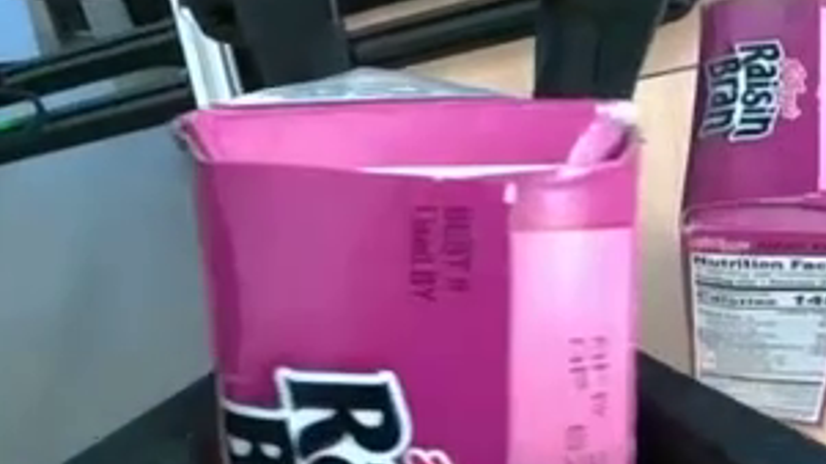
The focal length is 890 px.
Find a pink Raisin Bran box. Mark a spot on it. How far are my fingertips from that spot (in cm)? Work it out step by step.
Where the fingertips would meet: pixel (422, 384), depth ≈ 10.9 cm
Pink Raisin Bran box: pixel (418, 221), depth ≈ 7.4 cm
Forward = object depth - fingertip depth = 7.4 - 10.9 = -3.5 cm
Right of the fingertips ≈ -0.4 cm
Down from the fingertips ≈ -1.9 cm
Straight-line distance = √(forward² + right² + down²) = √((-3.5)² + (-0.4)² + (-1.9)²) = 4.0 cm
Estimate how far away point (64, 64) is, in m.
0.601
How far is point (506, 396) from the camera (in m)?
0.076
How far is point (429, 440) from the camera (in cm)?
7.7
